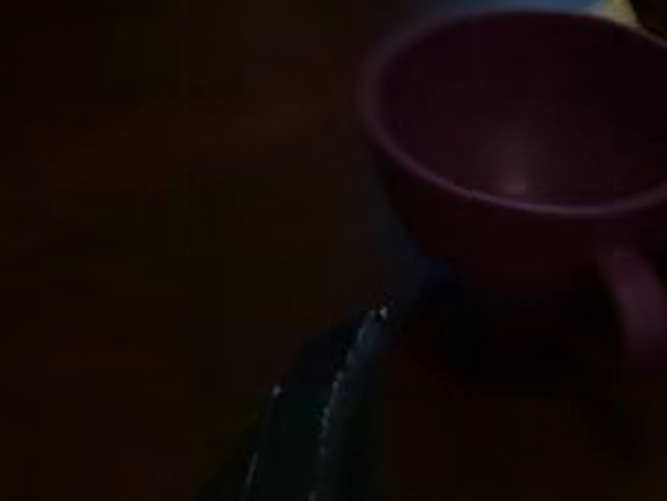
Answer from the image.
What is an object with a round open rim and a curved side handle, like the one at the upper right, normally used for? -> It is normally used for holding a drink.
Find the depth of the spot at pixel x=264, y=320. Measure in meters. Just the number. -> 0.272
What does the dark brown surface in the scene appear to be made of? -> Possibly wood.
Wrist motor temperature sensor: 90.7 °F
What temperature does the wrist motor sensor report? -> The wrist motor sensor reports 90.7 °F.
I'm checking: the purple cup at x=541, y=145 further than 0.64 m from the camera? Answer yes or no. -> No.
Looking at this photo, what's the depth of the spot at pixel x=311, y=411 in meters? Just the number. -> 0.084
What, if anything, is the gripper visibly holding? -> Nothing that can be seen.
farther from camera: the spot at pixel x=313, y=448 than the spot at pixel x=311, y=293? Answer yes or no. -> No.
